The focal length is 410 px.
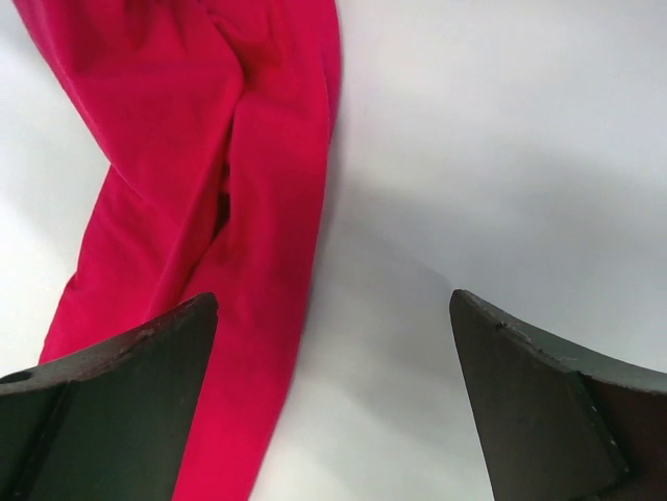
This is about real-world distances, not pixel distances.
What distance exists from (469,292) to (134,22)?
0.581ft

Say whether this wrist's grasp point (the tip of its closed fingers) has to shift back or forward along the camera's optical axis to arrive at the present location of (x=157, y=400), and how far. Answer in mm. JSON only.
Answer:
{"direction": "back", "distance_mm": 48}

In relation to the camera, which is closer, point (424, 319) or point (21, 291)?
point (424, 319)

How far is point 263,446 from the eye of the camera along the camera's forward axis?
199mm

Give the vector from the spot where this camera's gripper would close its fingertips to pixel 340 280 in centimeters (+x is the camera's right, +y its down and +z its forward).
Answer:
(0.3, -0.6, 2.8)

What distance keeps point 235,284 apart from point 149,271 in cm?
7.3

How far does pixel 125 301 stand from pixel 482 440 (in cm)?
20.7

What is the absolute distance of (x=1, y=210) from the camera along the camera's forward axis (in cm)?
31.9

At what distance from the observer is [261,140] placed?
0.566ft

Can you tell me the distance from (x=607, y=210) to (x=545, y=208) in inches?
0.70

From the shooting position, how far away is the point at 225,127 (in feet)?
0.583

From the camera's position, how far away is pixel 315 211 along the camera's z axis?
0.565ft

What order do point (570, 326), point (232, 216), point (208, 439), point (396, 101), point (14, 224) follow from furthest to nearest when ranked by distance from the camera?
1. point (14, 224)
2. point (208, 439)
3. point (232, 216)
4. point (396, 101)
5. point (570, 326)

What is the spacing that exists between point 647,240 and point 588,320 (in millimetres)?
31

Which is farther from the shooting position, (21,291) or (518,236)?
(21,291)

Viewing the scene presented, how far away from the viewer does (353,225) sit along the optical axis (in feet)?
0.566

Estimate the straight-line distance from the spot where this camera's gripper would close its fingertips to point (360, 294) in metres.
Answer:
0.026

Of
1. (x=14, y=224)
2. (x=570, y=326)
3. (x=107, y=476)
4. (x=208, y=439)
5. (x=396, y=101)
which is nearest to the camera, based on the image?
(x=107, y=476)

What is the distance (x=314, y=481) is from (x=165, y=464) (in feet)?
0.344

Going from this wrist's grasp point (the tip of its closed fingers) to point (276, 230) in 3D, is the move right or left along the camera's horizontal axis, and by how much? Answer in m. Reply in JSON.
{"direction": "left", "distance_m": 0.024}

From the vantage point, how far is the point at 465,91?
0.484ft

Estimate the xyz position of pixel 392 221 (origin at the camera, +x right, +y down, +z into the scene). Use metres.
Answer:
(0.022, -0.013, 0.164)

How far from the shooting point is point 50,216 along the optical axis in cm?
28.4

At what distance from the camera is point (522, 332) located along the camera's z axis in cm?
10.2

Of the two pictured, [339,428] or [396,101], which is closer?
[396,101]

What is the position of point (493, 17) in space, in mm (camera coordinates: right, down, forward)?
(55, -83, 141)

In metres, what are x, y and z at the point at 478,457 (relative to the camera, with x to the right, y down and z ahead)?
(0.054, 0.077, 0.154)
